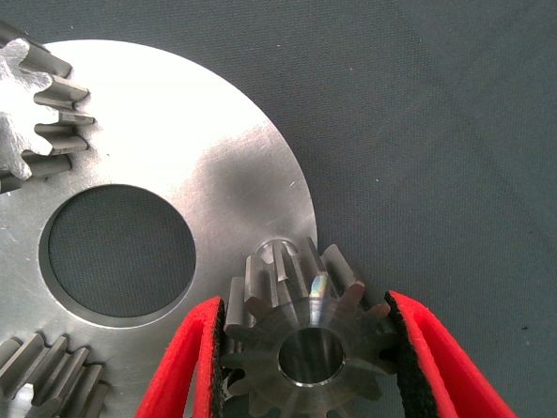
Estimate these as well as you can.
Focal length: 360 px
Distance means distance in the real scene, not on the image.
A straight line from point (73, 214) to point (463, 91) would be 14.8 cm long.
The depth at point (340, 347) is 8.4 cm.
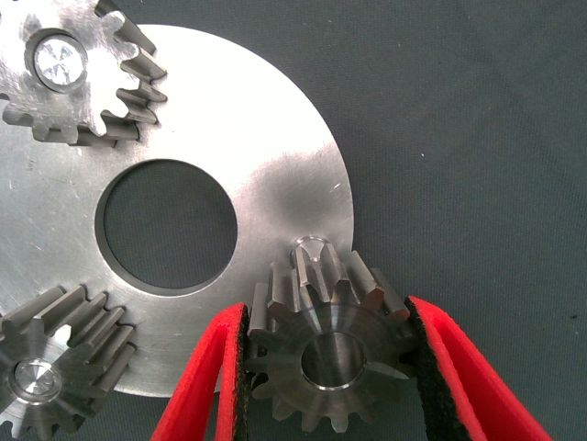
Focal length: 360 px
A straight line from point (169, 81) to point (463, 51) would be 11.0 cm long.
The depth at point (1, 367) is 10.7 cm.
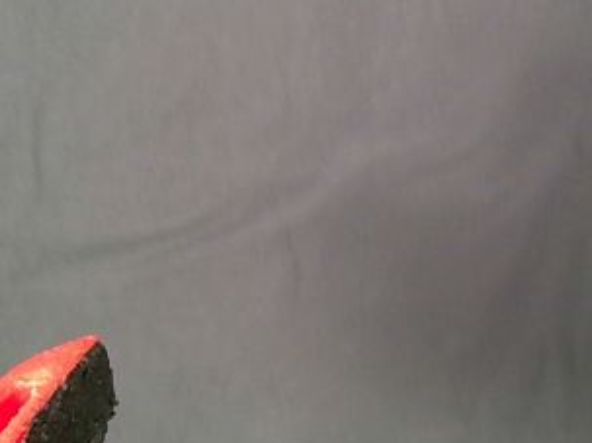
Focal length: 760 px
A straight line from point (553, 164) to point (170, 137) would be 10.6 cm long.
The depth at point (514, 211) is 20.6 cm.
